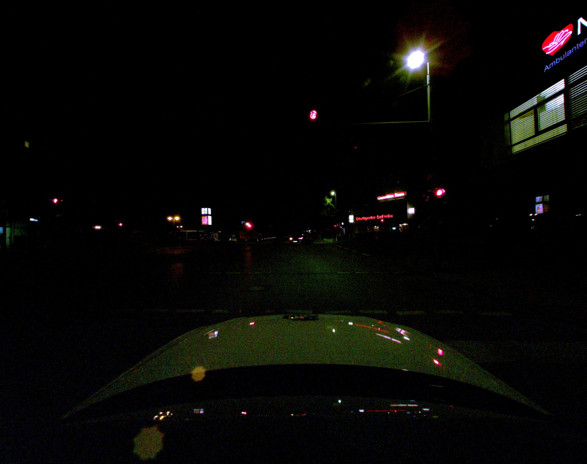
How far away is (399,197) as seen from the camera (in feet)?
111

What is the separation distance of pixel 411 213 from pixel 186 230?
45665mm

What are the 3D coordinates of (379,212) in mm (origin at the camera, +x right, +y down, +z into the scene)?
(13721, -2943, 36592)

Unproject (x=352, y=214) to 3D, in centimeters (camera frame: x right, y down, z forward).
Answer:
(1099, -328, 4416)

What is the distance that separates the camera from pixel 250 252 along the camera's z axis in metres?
18.5

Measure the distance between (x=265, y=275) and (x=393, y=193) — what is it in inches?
1268

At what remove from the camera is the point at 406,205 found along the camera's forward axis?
109ft

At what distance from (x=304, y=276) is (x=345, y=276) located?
4.65 ft

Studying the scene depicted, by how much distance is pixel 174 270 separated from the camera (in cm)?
970

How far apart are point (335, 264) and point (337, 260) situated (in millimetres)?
1420

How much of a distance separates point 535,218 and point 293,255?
15.1m

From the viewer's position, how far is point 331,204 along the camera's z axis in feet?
127

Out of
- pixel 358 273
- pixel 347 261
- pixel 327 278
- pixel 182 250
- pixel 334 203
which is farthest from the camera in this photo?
pixel 334 203

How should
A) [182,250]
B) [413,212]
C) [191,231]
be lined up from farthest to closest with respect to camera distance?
[191,231] → [413,212] → [182,250]

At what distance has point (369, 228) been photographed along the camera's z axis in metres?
40.8

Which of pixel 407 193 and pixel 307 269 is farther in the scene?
pixel 407 193

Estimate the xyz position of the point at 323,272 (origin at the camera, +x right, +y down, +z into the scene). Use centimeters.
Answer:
(99, 155, 826)

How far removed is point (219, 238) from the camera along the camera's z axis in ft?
175

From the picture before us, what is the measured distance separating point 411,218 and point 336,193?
1287 cm

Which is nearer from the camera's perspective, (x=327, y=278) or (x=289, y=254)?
(x=327, y=278)

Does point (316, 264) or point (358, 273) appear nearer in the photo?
point (358, 273)

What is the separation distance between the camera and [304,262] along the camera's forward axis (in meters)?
11.3

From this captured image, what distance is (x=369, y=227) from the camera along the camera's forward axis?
43079 mm
